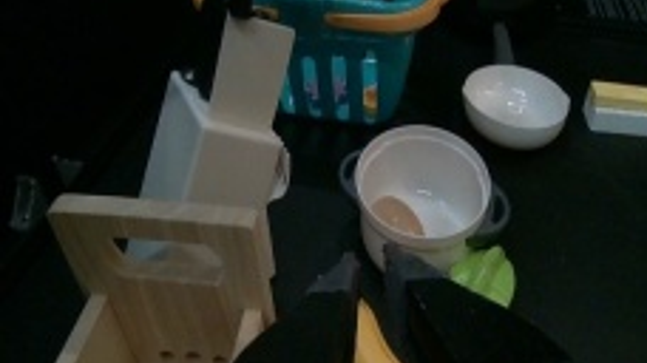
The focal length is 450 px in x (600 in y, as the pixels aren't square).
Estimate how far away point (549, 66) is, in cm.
60.0
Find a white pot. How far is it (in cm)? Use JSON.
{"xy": [421, 197], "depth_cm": 43.4}
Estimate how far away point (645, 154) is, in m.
0.491
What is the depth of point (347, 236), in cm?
41.8
